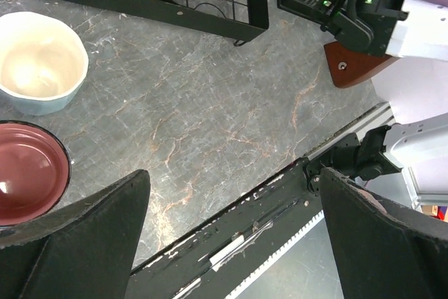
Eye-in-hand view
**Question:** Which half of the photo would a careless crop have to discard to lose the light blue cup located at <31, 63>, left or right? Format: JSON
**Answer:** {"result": "left"}

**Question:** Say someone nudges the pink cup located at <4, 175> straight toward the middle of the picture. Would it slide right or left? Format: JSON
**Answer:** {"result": "right"}

